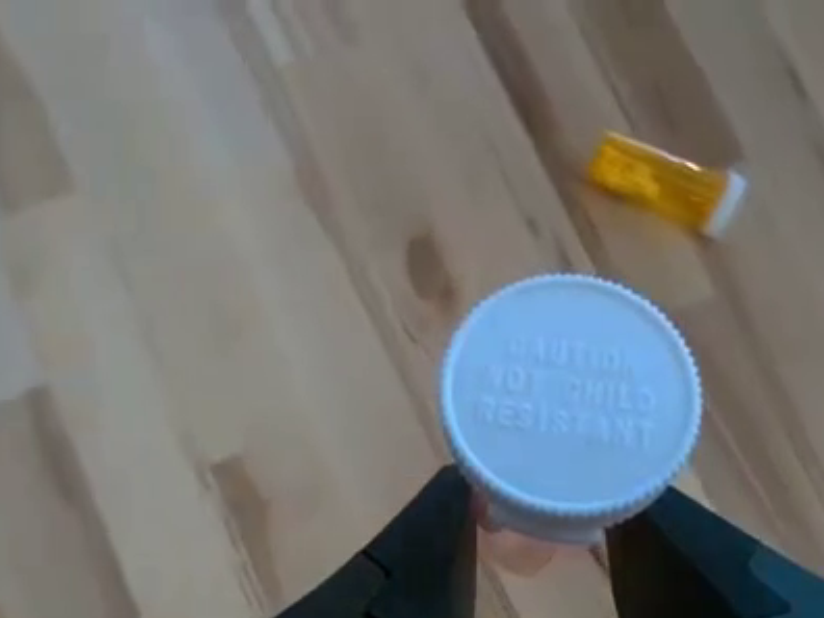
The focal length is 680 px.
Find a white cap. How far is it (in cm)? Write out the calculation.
Pixel: (573, 404)
Opposite edges: (460, 465), (681, 341)
Span in pixels = sqrt((681 - 460)^2 + (465 - 341)^2) = 253 px
True span: about 2.7 cm
Distance from the camera = focal length * true span / span in pixels = 680 * 2.7 / 253 = 7.3 cm
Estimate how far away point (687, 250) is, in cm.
29.5
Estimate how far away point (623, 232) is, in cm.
29.3
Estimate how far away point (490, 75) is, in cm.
29.7
